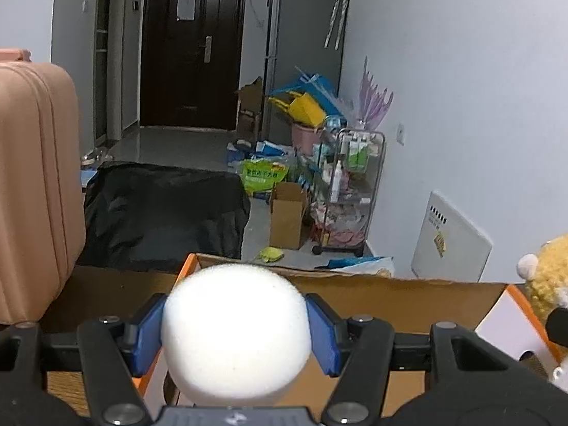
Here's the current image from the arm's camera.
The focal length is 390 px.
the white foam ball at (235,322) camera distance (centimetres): 12.5
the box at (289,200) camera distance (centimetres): 202.5
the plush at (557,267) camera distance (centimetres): 14.9
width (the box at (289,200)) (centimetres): 17.0
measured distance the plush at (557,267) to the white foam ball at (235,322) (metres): 0.172
